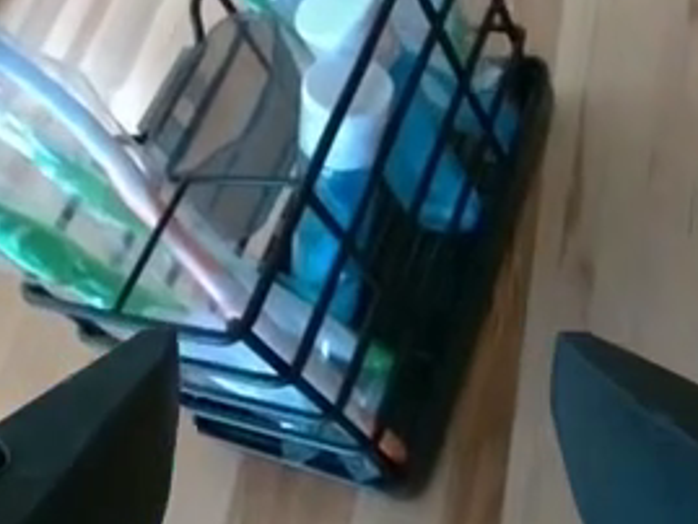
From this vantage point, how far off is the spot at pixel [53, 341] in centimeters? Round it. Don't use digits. Thirty-five centimetres
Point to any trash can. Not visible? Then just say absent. absent
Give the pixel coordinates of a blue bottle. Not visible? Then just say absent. [364, 151]
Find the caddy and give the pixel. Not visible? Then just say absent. [359, 229]
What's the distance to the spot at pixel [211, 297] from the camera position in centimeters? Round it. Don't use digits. Twenty centimetres
